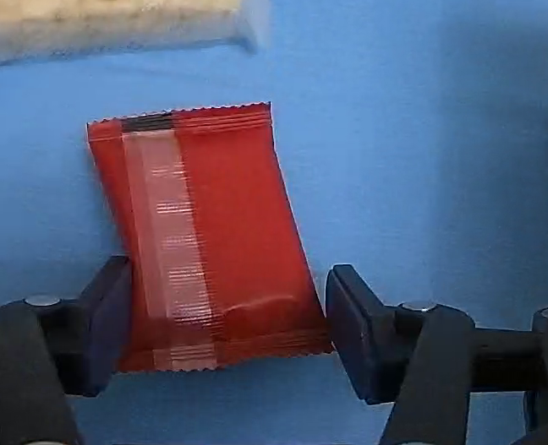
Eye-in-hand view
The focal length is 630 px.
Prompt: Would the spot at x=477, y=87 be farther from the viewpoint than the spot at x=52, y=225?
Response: yep

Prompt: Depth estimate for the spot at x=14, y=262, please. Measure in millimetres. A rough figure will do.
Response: 195

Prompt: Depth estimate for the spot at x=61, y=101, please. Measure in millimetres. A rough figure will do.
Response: 228

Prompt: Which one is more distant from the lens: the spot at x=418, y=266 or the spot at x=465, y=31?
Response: spot at x=465, y=31

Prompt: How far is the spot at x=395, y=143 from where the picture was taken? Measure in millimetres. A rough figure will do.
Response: 223

